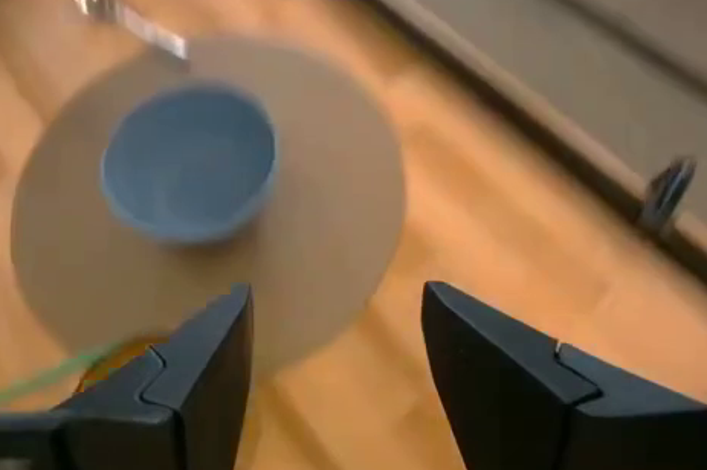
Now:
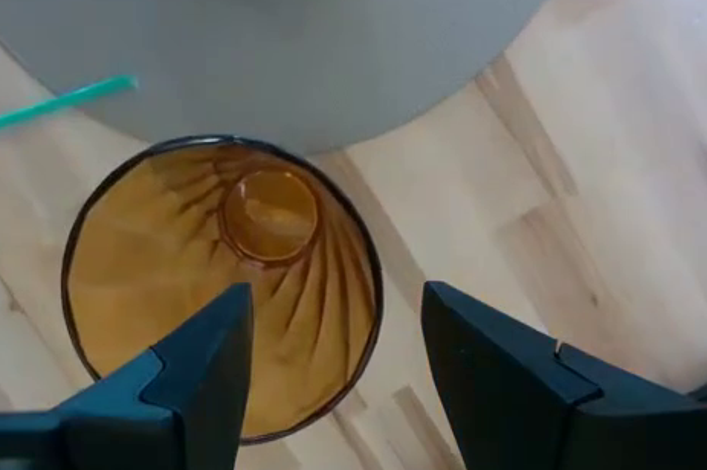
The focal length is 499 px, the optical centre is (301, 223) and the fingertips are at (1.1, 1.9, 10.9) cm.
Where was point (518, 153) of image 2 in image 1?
[395, 369]
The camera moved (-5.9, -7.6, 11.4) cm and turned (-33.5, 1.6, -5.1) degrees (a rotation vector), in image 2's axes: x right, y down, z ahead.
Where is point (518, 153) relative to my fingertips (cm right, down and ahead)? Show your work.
Match in image 1: (395, 369)
Lens distortion: small
Corrected for the turn = (395, 369) rotated by (33.5, -1.6, 5.1) degrees = (380, 76)
Disparity in x = 380 - 518 = -138 px
Pixels from centre = 380 - 301 = 79 px
Depth = (focal length * move right - pixels from centre * move ahead) / disparity = (499 * (-5.9) - 79 * 11.4) / (-138) = (-2944.1 - 900.6) / (-138) = -3844.7 / (-138) = 27.9 cm
Right of the camera = (x - centre x) * depth / focal length = (518 - 301) * 27.9 / 499 = 12.1 cm
Down from the camera = (y - centre y) * depth / focal length = (153 - 223) * 27.9 / 499 = -3.9 cm
From the fingertips = (right, down, depth) - fingertips = (12.1, -3.9, 27.9) - (1.1, 1.9, 10.9) = (11.0, -5.8, 17.0) cm
Between the fingers? no
